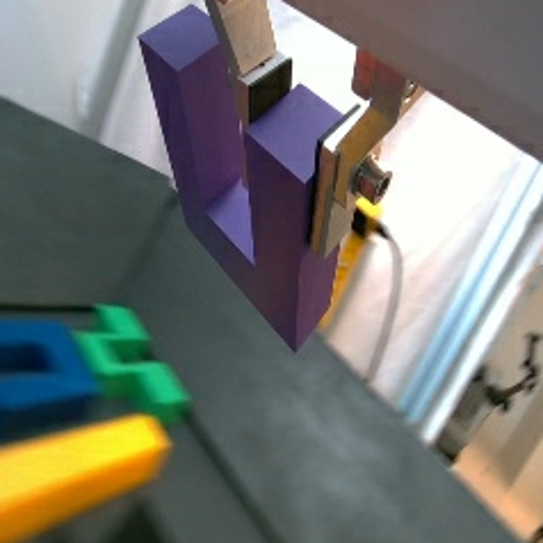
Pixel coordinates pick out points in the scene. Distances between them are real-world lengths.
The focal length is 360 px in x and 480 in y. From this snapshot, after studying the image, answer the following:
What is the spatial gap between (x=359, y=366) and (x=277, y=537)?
0.868 ft

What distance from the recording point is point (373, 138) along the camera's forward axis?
0.344ft

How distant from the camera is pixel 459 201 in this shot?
1.817 feet

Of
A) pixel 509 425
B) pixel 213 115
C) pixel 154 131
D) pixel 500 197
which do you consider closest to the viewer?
pixel 213 115

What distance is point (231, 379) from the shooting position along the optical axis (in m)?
0.52

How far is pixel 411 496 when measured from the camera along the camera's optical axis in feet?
1.43

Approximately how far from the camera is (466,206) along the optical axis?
1.799ft

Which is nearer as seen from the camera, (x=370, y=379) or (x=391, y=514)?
(x=391, y=514)

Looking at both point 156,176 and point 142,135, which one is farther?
point 142,135

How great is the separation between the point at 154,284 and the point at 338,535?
400mm

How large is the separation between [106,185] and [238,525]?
1.441ft

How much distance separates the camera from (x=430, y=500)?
0.43m

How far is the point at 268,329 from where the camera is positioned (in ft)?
1.83

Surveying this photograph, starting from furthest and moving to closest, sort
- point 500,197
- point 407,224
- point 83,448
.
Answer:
point 407,224, point 500,197, point 83,448

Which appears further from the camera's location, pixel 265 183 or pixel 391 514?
pixel 391 514

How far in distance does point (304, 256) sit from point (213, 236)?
0.08 m

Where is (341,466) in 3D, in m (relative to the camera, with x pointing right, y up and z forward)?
(0.089, -0.187, 0.453)

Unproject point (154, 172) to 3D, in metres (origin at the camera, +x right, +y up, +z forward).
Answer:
(-0.225, 0.143, 0.684)

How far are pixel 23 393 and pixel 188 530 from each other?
189mm

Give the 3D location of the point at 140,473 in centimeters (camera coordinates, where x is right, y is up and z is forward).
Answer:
(-13.5, -15.6, 36.4)

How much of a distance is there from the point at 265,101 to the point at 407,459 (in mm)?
436

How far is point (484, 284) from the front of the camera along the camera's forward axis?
1.669 feet

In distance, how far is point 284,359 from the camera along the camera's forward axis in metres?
0.53
